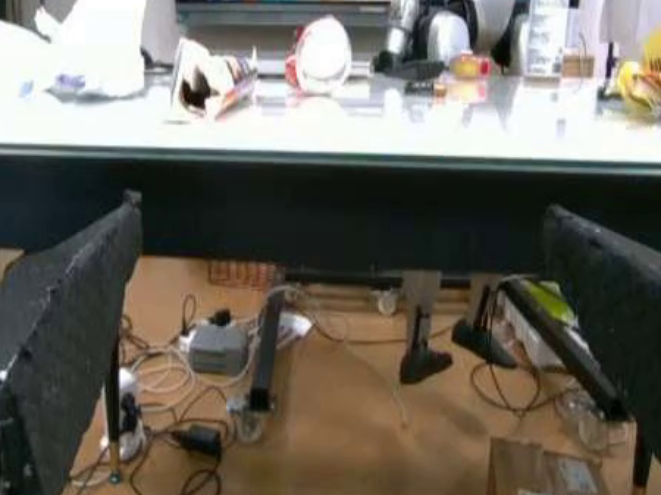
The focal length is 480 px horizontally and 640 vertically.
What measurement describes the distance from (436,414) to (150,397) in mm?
875

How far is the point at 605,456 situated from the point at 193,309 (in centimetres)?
145.8

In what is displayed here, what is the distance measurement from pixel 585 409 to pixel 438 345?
20.97 inches

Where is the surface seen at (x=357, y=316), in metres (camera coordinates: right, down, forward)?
(0.108, 0.205, 1.957)

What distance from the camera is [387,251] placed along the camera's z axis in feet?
0.79

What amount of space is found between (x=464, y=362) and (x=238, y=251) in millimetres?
1601

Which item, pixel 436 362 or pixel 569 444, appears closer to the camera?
pixel 436 362

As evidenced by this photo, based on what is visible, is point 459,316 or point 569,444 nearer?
point 569,444

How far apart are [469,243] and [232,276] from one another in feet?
6.32

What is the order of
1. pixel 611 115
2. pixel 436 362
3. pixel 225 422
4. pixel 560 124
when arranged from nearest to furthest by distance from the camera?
pixel 560 124 < pixel 611 115 < pixel 436 362 < pixel 225 422

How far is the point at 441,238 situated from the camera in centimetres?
23.7

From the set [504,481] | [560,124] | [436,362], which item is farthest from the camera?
[436,362]

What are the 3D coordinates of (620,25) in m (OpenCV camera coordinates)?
(1.224, -0.706, 2.048)

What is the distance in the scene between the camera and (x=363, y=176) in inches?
8.88

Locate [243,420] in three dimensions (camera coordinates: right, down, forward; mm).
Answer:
(-239, 351, 1297)

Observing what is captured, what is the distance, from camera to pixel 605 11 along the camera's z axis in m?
2.14

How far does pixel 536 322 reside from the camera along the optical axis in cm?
170.6

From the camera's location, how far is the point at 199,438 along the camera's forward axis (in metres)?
1.27

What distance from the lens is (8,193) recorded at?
23.5 centimetres

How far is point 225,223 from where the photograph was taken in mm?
238

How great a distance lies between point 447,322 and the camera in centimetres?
198.8

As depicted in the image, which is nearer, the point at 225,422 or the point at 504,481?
the point at 504,481
